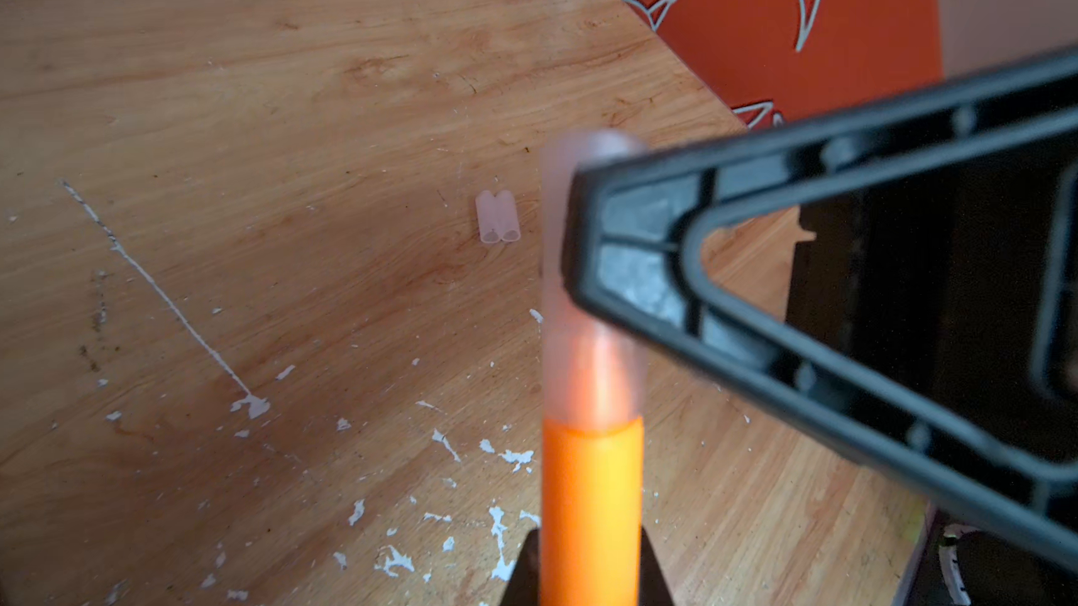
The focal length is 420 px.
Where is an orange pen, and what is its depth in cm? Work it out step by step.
Location: (589, 505)
Endpoints: (544, 415), (641, 416)
Size in the image = √((641 − 544)² + (416 − 415)²) = 97 px
True size ≈ 1.5 cm
Distance = focal length × true size / size in the image = 420 × 1.5 / 97 = 6.5 cm
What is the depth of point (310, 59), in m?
0.347
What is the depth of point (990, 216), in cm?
6.2
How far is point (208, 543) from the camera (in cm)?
19.8
